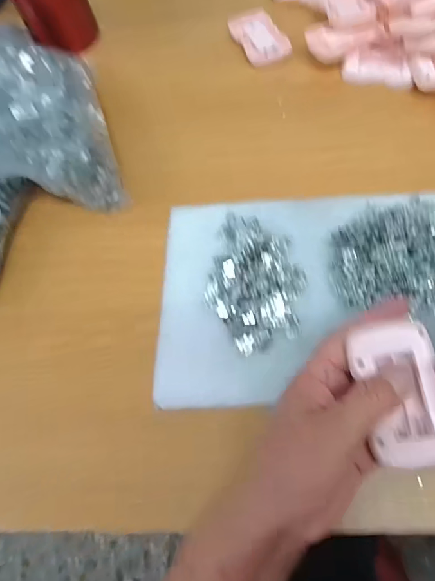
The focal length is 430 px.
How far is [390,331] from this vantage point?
11.11 inches

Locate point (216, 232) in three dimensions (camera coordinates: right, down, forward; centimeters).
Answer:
(0.0, -5.8, 41.4)

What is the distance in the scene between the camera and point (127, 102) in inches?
20.28

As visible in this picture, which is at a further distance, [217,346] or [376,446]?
[217,346]

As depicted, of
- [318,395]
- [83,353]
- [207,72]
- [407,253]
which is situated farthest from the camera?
[207,72]

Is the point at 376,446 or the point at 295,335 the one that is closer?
the point at 376,446

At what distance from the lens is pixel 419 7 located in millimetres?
425

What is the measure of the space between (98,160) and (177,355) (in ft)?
0.658

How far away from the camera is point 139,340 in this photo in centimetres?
41.1

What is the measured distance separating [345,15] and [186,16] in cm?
22.9

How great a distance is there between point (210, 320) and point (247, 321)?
3.2cm

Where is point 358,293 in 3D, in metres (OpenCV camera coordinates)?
(0.122, 0.000, 0.370)

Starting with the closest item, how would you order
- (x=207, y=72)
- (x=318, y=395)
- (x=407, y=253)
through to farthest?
(x=318, y=395) < (x=407, y=253) < (x=207, y=72)

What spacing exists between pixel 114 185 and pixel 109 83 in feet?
0.554

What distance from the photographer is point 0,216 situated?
16.76 inches

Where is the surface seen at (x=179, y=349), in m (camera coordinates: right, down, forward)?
(-0.030, 0.045, 0.382)

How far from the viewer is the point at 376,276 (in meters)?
0.366

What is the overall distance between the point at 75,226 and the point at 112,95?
0.184 metres

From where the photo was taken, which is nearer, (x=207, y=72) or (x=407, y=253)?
(x=407, y=253)

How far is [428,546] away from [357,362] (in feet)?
3.046

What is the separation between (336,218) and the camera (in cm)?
41.1

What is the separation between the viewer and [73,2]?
50.3 cm

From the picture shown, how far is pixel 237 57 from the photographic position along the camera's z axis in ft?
1.786
